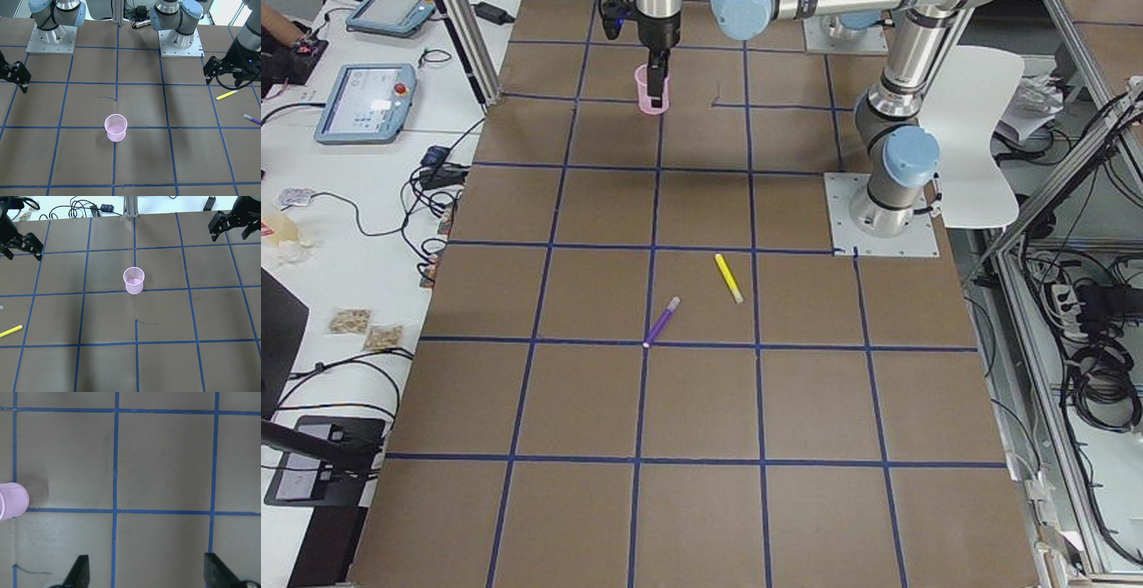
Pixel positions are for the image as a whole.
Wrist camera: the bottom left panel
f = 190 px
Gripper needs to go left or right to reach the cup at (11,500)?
Should be left.

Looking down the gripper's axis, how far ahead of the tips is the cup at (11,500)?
Approx. 234 millimetres.

